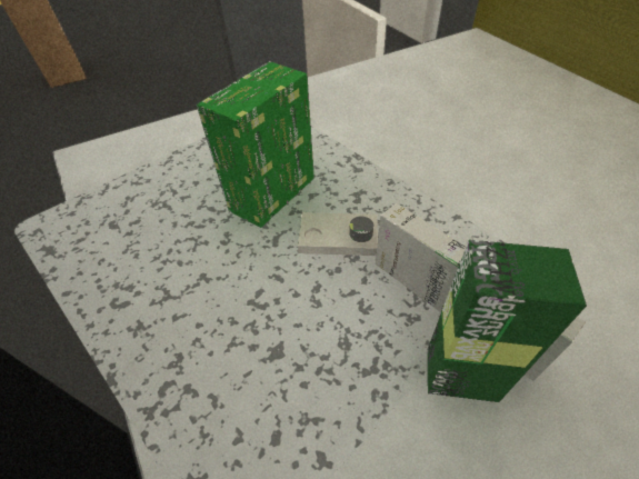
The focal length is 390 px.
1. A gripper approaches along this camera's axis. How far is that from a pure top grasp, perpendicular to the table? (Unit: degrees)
~42 deg
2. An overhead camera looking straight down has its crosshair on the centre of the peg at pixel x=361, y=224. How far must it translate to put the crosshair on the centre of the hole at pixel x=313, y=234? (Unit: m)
~0.05 metres
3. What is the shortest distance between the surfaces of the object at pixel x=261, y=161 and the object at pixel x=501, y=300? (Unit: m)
~0.23 metres
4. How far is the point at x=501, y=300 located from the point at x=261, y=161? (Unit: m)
~0.28 metres
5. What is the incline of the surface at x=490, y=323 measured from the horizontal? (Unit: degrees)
~90 deg
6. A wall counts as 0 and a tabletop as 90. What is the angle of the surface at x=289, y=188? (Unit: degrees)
~0 deg
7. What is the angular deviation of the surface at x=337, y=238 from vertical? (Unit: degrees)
~90 deg
